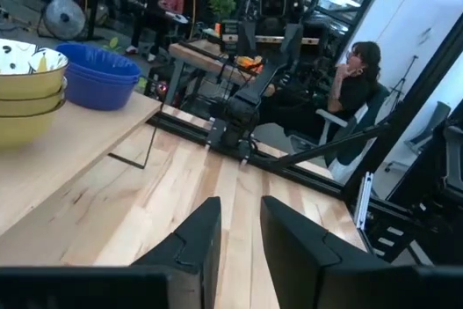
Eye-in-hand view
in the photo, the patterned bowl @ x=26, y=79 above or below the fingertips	above
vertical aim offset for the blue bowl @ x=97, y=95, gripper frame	up 0.007 m
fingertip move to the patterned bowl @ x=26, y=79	left 0.158 m, up 0.040 m and forward 0.130 m
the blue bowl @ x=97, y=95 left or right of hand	left
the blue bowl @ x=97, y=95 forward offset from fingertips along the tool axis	0.302 m
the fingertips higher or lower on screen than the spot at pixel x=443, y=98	lower
